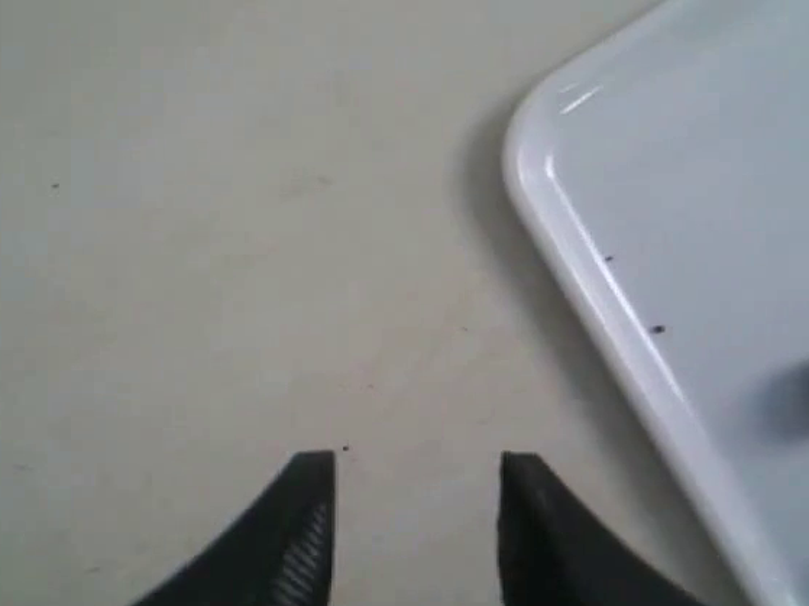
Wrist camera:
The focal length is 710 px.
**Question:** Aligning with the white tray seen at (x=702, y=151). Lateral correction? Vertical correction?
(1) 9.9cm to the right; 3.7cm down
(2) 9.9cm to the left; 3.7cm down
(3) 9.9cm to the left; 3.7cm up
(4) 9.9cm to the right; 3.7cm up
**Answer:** 4

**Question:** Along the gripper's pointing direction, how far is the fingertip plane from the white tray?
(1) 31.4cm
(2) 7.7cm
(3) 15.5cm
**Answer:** 3

